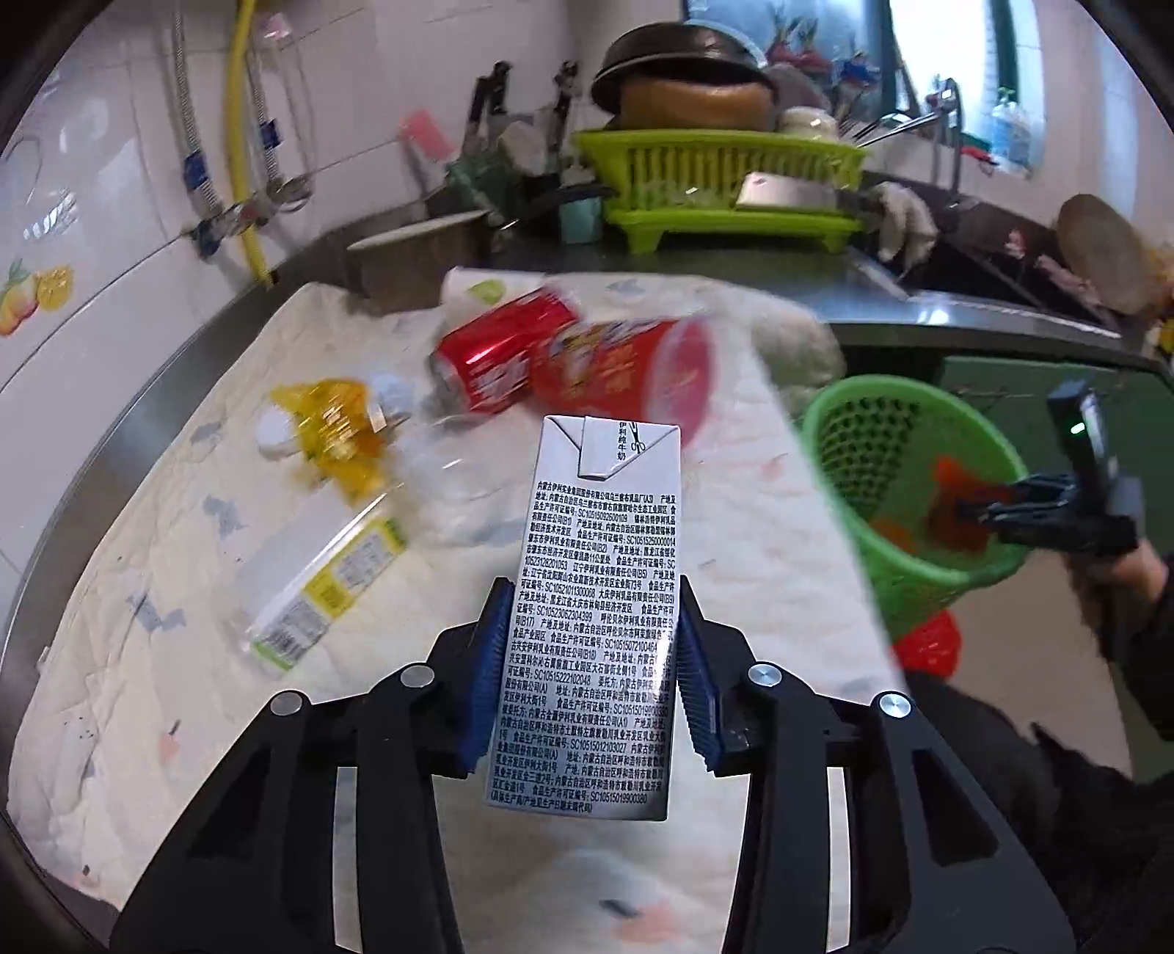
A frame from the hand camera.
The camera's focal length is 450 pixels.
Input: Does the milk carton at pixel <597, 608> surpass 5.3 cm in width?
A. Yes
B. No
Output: B
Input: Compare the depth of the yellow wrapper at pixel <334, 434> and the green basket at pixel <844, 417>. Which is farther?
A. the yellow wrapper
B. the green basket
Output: B
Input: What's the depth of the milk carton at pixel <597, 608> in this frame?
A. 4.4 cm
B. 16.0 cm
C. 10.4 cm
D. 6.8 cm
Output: C
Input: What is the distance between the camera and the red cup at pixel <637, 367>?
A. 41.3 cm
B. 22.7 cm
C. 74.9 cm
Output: B
